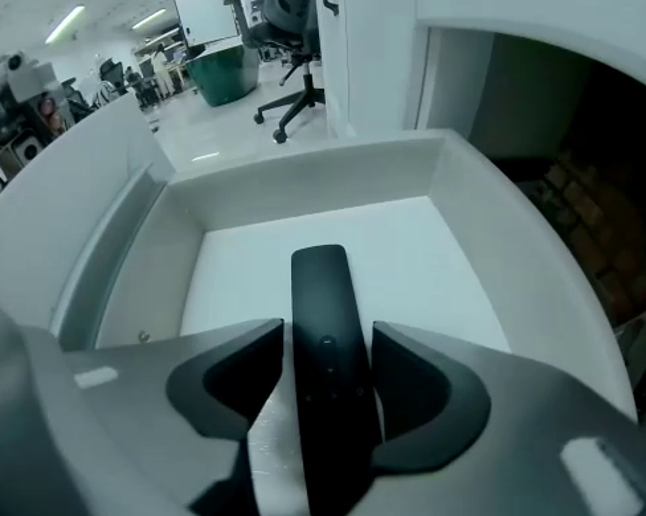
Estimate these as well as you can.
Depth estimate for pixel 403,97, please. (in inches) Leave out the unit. 4.8
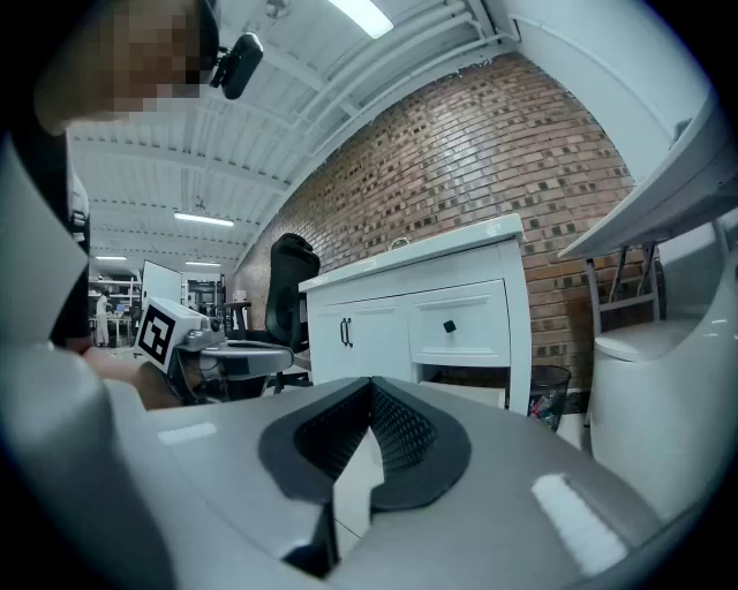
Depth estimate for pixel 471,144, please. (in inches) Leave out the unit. 29.6
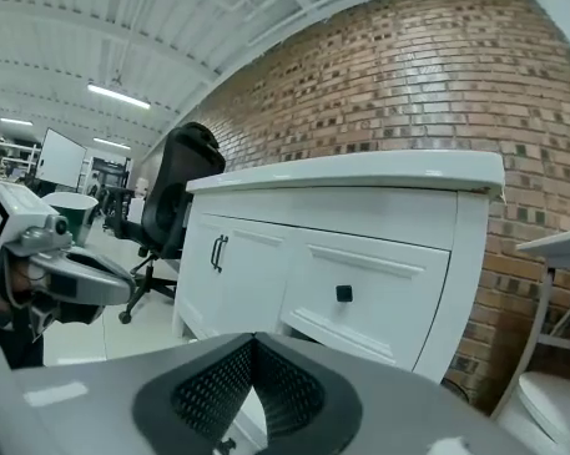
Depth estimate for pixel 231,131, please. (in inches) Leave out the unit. 64.1
